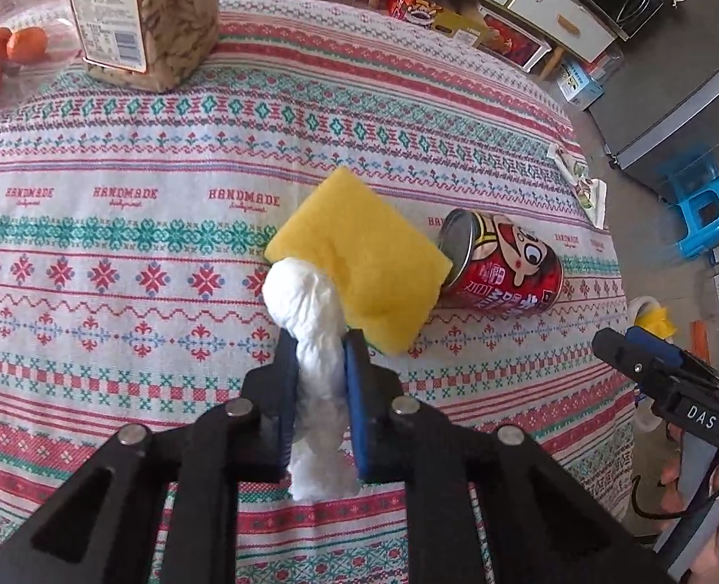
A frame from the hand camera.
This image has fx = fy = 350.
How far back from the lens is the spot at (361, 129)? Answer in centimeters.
The camera is 22.5 cm from the spot at (361, 129).
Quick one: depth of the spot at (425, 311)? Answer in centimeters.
Roughly 17.4 cm from the viewpoint.
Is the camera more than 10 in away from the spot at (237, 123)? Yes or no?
No.
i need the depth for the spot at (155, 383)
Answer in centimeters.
Looks like 14.0 cm.
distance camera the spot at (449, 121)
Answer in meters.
0.262 m from the camera.
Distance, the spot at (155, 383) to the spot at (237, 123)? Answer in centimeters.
roughly 15.6 cm
